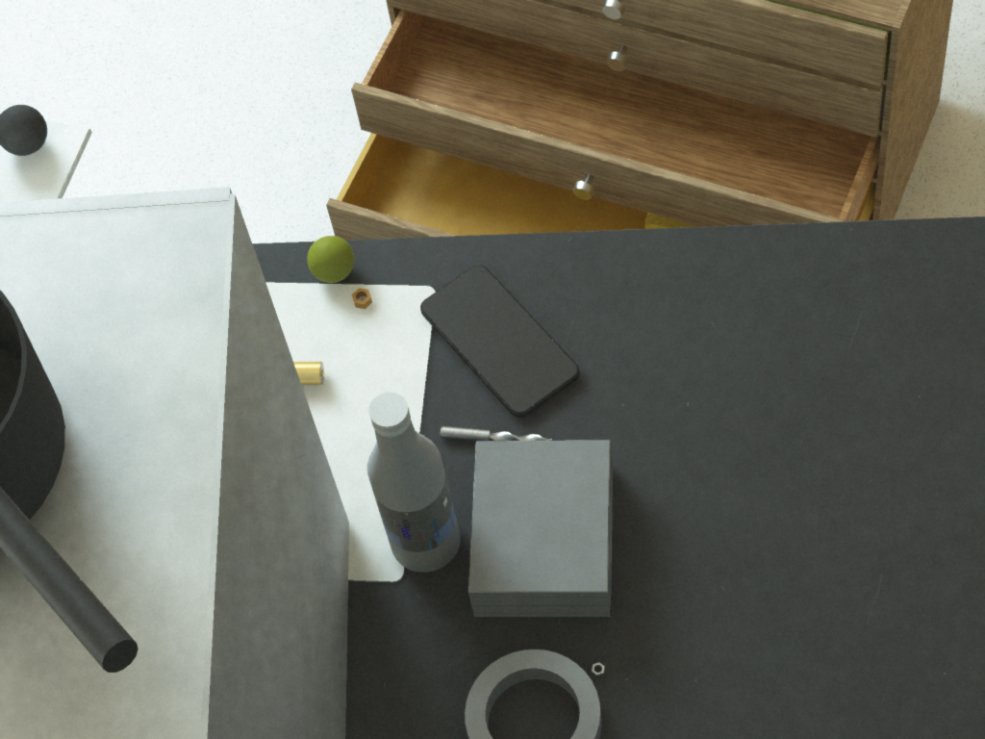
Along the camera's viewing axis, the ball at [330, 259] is 1.95 meters out.
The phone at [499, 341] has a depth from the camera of 1.93 meters.
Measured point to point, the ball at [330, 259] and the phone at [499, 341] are 0.17 meters apart.
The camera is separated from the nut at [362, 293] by 1.97 meters.
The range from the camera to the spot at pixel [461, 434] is 1.88 meters.
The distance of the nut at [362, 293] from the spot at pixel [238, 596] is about 0.65 meters.
